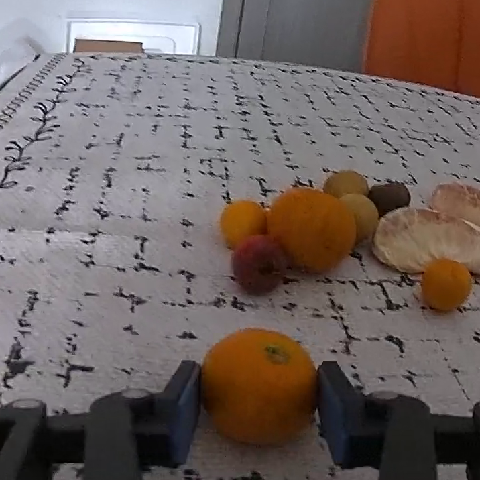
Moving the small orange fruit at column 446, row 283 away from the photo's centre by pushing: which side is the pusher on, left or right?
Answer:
Left.
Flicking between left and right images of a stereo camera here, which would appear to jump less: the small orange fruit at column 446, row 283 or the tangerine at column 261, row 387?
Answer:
The small orange fruit.
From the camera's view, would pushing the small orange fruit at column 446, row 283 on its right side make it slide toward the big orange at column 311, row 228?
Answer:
Yes.
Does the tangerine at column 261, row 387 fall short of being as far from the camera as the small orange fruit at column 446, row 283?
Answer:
Yes.
